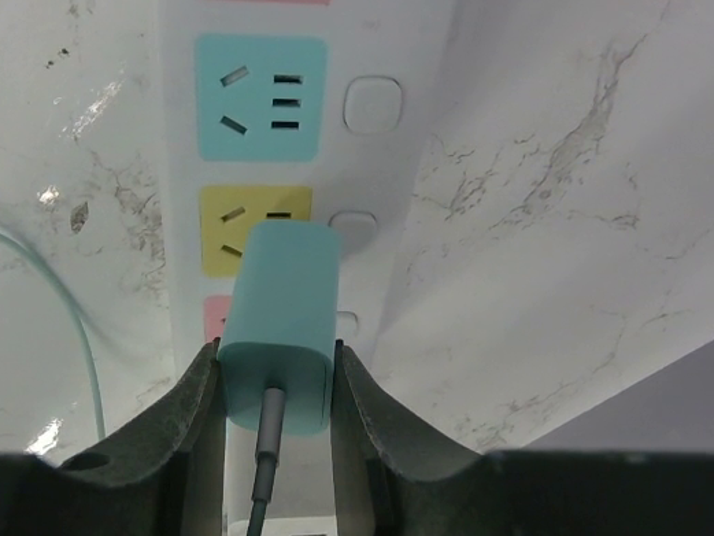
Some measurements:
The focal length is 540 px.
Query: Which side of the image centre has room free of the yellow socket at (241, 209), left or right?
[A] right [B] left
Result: A
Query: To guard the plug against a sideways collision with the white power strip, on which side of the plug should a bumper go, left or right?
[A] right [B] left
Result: A
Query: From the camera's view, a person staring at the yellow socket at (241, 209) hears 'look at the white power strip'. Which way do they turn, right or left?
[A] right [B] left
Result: A
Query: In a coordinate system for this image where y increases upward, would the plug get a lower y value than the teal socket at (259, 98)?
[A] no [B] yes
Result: B
